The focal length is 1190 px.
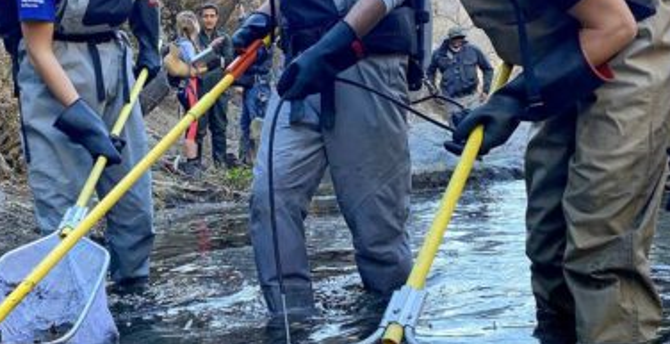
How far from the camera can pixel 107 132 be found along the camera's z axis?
200 inches

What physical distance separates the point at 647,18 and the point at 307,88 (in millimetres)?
1136

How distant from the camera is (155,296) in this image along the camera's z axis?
5.56 m

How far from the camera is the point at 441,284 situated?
18.1 feet

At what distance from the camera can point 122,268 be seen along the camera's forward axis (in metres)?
5.53

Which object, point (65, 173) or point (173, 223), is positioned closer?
point (65, 173)

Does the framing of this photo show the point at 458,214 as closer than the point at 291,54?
No

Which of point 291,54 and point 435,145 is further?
point 435,145

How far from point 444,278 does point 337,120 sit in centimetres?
147

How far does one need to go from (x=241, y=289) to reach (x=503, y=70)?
6.68 feet

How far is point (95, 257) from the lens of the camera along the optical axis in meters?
4.51

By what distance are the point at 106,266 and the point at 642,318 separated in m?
1.88

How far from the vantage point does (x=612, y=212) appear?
365cm

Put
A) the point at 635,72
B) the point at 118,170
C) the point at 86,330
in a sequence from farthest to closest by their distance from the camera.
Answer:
the point at 118,170
the point at 86,330
the point at 635,72

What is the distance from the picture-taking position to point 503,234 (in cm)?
726

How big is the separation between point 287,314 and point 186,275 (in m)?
1.73

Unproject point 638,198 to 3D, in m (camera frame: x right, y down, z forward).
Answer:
(0.92, 0.08, 3.66)

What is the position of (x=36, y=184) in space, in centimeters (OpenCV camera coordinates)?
(-129, 5, 510)

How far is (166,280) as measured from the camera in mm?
6072

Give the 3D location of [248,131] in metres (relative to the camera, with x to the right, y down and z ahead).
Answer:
(-1.11, -0.53, 15.29)

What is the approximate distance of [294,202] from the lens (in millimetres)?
4572

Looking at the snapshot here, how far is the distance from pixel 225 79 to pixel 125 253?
1.42 meters

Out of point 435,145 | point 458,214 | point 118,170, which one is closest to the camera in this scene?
point 118,170
